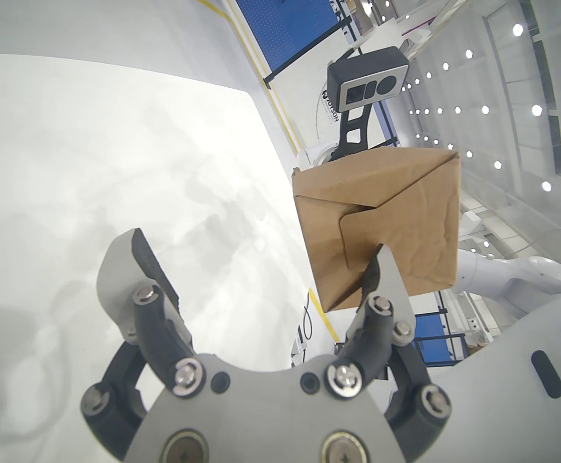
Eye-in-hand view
**Question:** From the camera's point of view, is the spot at pixel (262,214) more than 28 cm away? Yes or no?
**Answer:** yes

**Question:** Please estimate how far the spot at pixel (328,273) lies from the spot at pixel (419,278). Use cm. Reply in plain English.
**Answer:** Straight line: 5.3 cm.

**Question:** Of the spot at pixel (419,278) and the spot at pixel (177,322), which sits deeper in the scene? Reply in plain English.
**Answer:** It's the spot at pixel (419,278).

**Question:** How far away does the spot at pixel (233,33) sit from the point where this was shot, in cm? Reply in plain English.
**Answer:** 230.6 cm or so.

